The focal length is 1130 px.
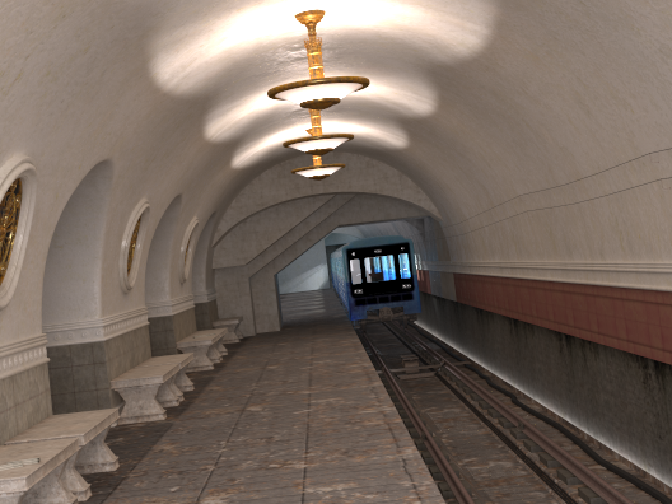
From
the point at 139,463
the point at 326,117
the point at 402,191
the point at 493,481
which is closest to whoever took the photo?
the point at 139,463

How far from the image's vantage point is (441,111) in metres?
15.7

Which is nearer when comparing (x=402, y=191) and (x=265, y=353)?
(x=265, y=353)

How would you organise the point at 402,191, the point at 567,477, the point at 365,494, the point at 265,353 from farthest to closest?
the point at 402,191 > the point at 265,353 > the point at 567,477 > the point at 365,494

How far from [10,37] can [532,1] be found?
167 inches

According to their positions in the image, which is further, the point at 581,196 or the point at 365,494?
the point at 581,196

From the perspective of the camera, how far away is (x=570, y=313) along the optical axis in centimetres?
1433

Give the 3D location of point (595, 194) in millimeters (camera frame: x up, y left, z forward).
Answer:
(609, -2701, 11901)

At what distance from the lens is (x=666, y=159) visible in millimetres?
9301

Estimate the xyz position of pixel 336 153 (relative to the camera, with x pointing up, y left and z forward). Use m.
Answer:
(2.22, -0.01, 25.36)

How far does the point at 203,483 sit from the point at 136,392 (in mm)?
4346

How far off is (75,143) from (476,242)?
12810 mm

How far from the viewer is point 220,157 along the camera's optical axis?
1838cm

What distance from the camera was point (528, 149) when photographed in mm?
13641

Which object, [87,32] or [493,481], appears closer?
[87,32]

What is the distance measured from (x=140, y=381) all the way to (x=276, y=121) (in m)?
6.70

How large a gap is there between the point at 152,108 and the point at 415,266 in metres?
22.8

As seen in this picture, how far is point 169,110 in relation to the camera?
12322mm

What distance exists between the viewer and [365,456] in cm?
912

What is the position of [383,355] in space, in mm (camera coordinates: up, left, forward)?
(-2783, -1274, 30613)

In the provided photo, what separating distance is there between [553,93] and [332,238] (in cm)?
5340

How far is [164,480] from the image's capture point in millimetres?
9015

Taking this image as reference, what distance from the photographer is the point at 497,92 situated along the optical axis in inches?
497
